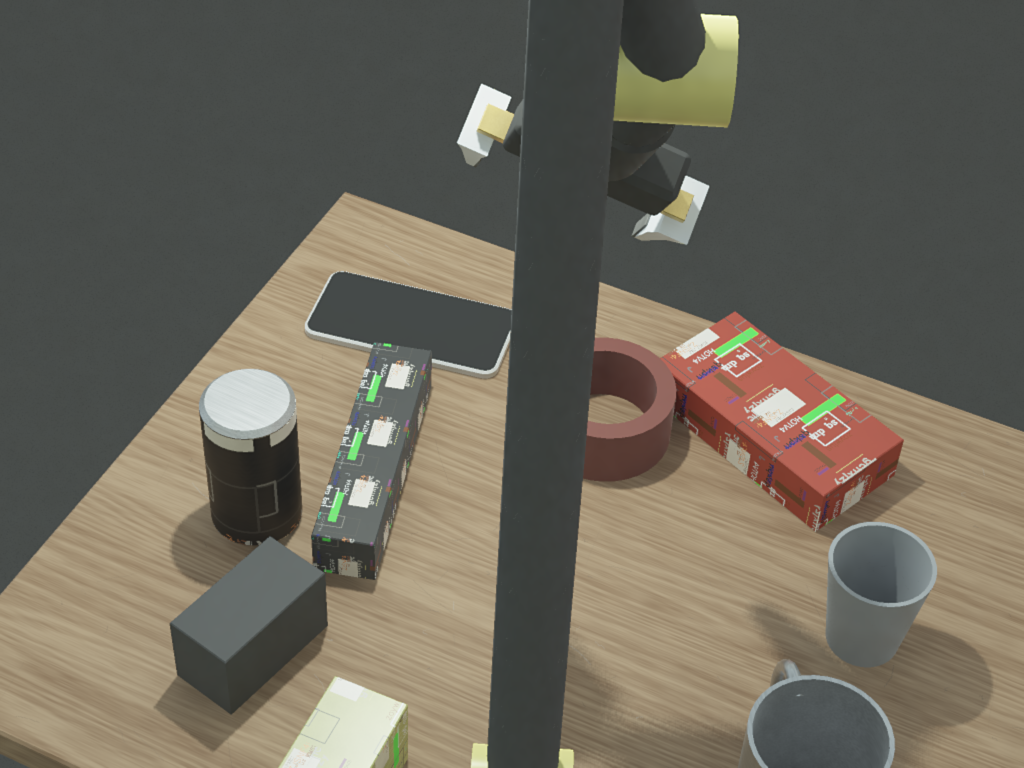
Which is farther away in this picture, the phone @ (411, 322) or the can @ (251, 456)? Answer in JSON.
=> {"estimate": "phone"}
How far would I have to move to get from the box @ (372, 462) to the phone @ (411, 322) in a straight line, in metres? Answer in JSON.
=> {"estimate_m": 0.18}
What's the distance to the point at (505, 28) from the camera position, in metres? Answer in JSON.
=> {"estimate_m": 3.34}
Find the distance between the can @ (251, 456) and the point at (193, 597). Report lengths in metres. Answer in JSON.
=> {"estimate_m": 0.12}
Please tell me the depth of the box @ (372, 462) as seen from the camera. Report lengths in metres. Answer in JSON.
=> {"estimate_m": 1.40}
How far does the mug @ (815, 725) lie from the point of view of this shot, in metres? Answer in JSON.
=> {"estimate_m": 1.23}
